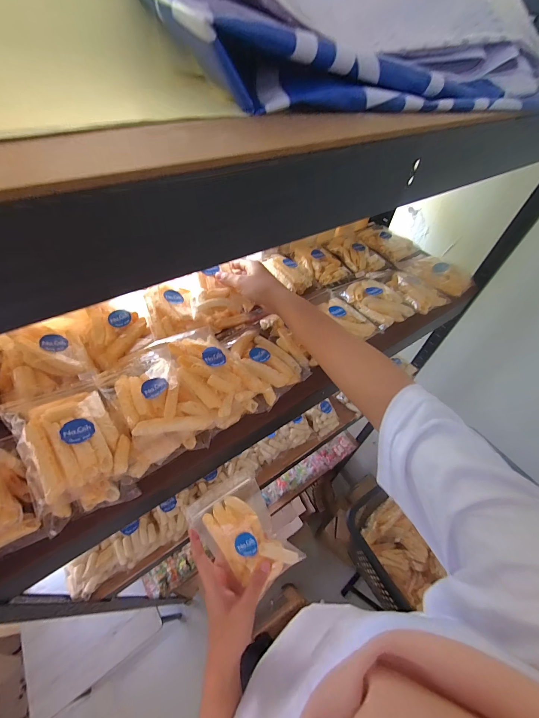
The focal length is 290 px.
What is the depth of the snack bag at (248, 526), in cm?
38.2
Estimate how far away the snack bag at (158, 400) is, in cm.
35.2
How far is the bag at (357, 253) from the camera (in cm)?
63.6
